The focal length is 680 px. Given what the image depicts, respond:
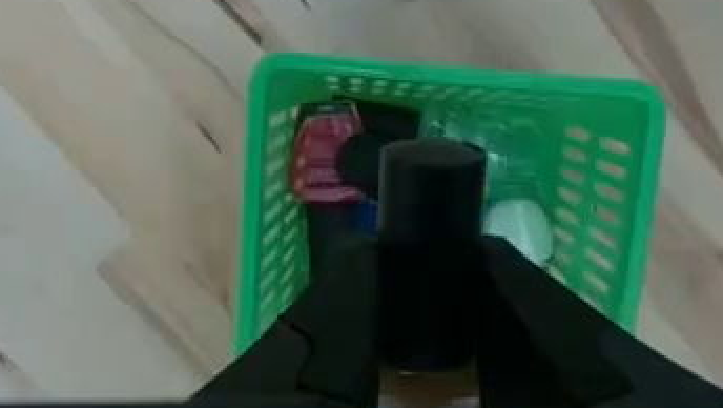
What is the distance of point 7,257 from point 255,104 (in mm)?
132

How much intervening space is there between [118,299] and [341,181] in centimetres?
10.6

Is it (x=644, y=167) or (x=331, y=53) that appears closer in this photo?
(x=644, y=167)

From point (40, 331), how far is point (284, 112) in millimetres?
137

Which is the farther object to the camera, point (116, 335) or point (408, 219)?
point (116, 335)

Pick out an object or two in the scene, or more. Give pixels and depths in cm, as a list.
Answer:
- green basket (612,167): 20.5 cm
- dark cap (423,213): 9.2 cm

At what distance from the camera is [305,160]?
208mm

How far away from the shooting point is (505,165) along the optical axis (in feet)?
0.790

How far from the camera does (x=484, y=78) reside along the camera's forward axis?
182 millimetres

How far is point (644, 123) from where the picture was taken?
0.186 meters

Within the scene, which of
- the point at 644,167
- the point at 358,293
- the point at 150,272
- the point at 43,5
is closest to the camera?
the point at 358,293

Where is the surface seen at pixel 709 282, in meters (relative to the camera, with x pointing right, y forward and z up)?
(0.129, 0.256, -0.029)

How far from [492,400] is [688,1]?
19.8cm

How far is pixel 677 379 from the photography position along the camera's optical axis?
0.064 m

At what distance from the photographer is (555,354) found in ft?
0.226

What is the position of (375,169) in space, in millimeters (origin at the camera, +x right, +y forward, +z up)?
(4, 202, 11)

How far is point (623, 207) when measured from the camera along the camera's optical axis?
19.8cm

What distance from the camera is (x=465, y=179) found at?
9.1 centimetres
